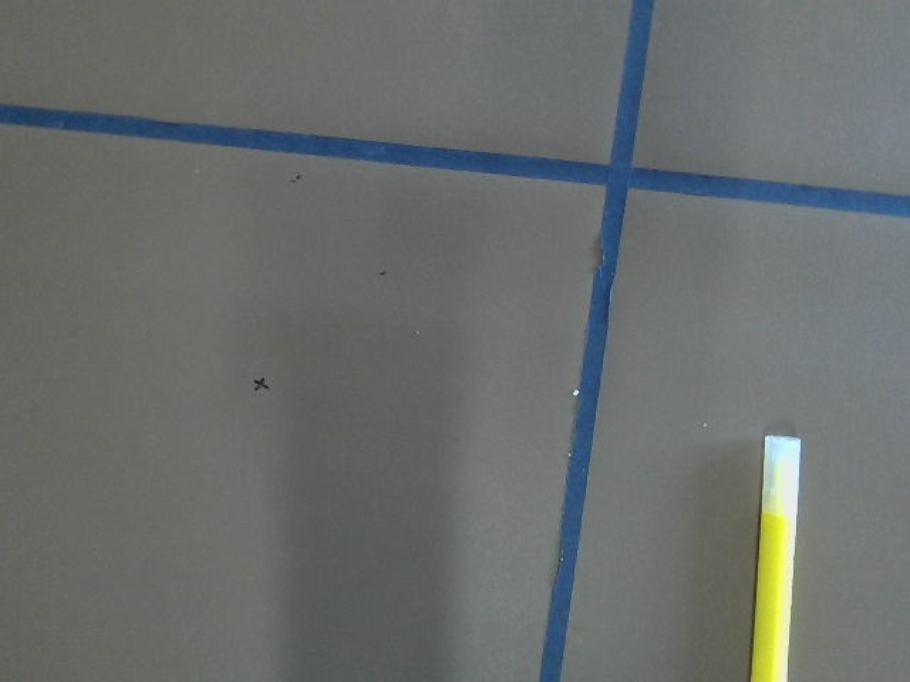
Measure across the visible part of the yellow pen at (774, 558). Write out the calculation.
Physical size: about 1.6 cm
Edges: (759, 558), (793, 560)
Apparent size = sqrt((793 - 759)^2 + (560 - 558)^2) = 34 px
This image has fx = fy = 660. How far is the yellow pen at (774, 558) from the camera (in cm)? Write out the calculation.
Distance from the camera = focal length * physical size / apparent size = 660 * 1.6 / 34 = 31.1 cm
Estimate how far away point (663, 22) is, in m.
0.315
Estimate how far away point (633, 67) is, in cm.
31.7
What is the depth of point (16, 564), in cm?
35.2
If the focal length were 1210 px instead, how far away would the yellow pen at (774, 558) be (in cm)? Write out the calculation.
Distance from the camera = focal length * physical size / apparent size = 1210 * 1.6 / 34 = 56.9 cm
